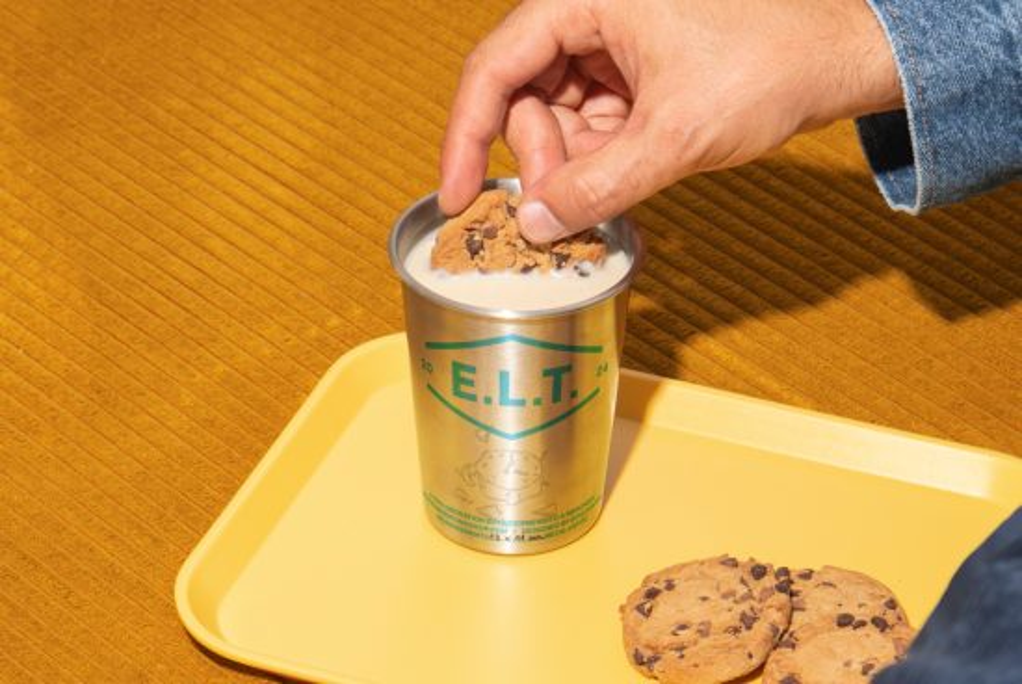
Which object lies further away from the lens, the chocolate chip cookie at 508,244 or point 212,300?
point 212,300
Need depth of the silver tin can from the camera. (in centimeters) Number only.
79.3
If I'm looking through this camera, how far away is the cup rim in centimeters? Number only.
76.0
From this vantage point, how far off is point 474,242 in centimeters? Number only.
79.4
